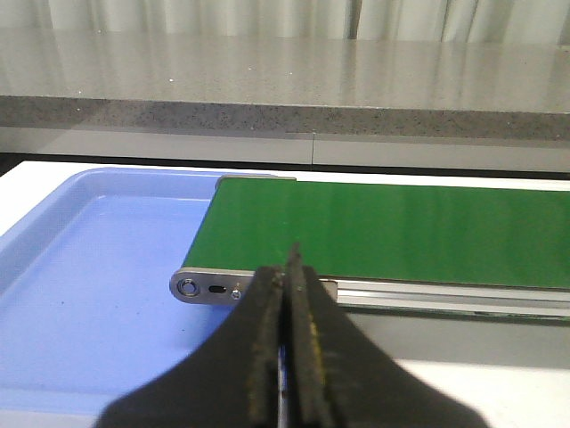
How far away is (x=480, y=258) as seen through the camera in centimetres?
32.3

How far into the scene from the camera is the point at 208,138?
61.1 cm

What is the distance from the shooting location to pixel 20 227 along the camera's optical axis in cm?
41.4

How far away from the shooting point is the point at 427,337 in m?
0.345

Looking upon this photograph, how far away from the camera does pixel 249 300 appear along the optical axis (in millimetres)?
97

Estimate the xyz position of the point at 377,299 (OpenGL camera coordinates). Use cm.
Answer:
(6.3, -7.2, -30.3)

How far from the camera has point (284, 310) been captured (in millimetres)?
106

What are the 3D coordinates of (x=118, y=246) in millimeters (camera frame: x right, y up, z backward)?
(-168, -52, -441)

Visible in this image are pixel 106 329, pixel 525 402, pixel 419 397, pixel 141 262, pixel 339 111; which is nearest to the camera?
pixel 419 397

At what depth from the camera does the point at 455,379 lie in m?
0.311

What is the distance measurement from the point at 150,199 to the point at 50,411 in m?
0.307

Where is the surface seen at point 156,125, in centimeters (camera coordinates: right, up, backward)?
(-17.7, 9.4, -59.9)

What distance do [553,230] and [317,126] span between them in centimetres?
31.4

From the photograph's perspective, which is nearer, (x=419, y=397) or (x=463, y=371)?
(x=419, y=397)

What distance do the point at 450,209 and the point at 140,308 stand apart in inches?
10.97

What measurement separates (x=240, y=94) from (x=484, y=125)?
0.332 metres

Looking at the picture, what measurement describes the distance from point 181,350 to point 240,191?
0.495 ft

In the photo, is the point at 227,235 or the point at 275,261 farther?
the point at 227,235

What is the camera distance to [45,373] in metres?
0.305

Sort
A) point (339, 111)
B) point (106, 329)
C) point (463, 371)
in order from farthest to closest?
point (339, 111), point (106, 329), point (463, 371)

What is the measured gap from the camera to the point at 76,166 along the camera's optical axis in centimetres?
61.2

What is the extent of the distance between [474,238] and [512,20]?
996 mm

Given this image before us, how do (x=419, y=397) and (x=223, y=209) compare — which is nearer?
(x=419, y=397)
